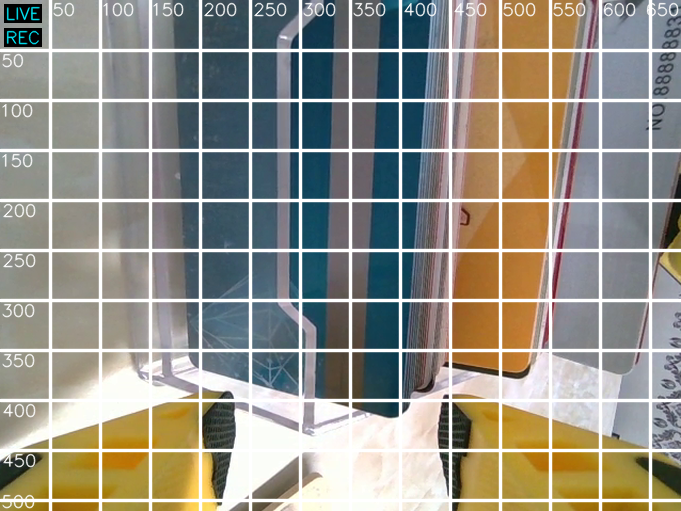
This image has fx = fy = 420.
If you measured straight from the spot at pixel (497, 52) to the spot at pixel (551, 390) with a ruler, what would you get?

32.8 cm.

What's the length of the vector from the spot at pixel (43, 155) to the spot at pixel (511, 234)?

10.1 cm.

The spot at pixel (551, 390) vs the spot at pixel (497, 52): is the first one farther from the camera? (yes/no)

Yes.

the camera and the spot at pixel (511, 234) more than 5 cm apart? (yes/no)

Yes.

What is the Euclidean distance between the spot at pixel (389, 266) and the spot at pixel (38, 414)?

8.3 cm.

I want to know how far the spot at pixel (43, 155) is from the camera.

8.2 cm.

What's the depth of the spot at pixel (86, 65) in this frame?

8.5 cm.

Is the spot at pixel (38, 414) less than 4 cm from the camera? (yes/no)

No.

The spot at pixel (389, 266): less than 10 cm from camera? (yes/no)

Yes.

